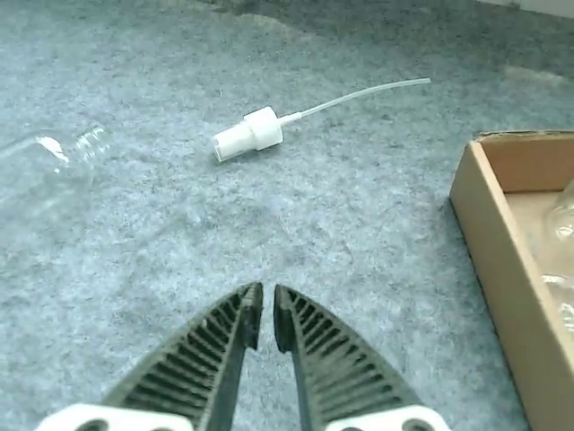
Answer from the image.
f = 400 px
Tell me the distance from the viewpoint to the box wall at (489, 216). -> Roughly 0.183 m.
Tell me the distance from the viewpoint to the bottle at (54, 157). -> Roughly 0.254 m.
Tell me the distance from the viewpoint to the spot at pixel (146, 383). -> Roughly 0.077 m.
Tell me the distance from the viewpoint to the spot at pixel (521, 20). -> Roughly 0.345 m.
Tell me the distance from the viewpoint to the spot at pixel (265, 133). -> Roughly 0.242 m.
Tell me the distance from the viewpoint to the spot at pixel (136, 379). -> Roughly 0.078 m.
